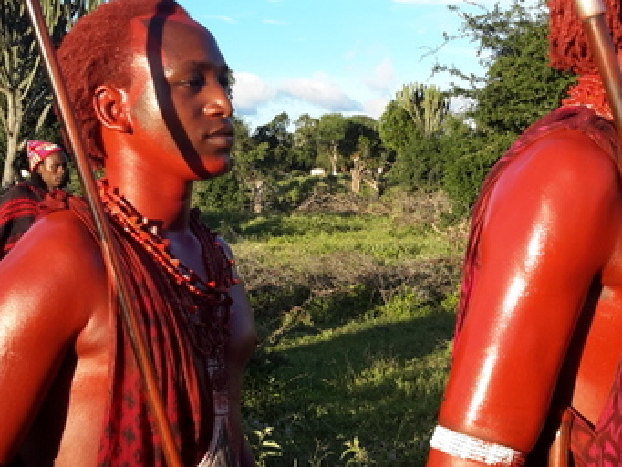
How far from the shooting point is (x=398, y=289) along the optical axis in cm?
1238

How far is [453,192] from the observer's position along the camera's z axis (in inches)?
715

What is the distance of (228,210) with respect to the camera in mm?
26915

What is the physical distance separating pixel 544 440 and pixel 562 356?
21 centimetres

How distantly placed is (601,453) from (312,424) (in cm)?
581

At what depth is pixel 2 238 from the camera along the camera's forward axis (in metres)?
4.20

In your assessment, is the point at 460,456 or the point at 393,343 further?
the point at 393,343

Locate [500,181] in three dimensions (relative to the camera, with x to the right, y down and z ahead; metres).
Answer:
(0.28, -0.08, 1.48)

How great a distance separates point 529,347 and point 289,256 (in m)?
14.3

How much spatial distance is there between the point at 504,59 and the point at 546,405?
16331mm

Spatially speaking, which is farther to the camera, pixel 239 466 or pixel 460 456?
pixel 239 466

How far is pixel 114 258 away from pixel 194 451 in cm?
42

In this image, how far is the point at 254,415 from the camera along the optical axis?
743cm

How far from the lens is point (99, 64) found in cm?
192

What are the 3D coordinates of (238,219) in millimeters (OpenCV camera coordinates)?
(-1775, -336, 25196)

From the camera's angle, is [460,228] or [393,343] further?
[460,228]

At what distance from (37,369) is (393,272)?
37.0 feet

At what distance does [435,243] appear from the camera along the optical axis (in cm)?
1904

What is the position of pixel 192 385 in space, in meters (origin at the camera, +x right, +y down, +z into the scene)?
(-0.20, 0.26, 1.74)

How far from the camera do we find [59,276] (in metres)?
1.60

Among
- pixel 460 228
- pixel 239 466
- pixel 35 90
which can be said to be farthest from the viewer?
pixel 35 90

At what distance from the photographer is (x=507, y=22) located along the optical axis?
59.2 feet

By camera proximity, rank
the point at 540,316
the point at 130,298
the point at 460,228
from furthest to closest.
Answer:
the point at 460,228
the point at 130,298
the point at 540,316
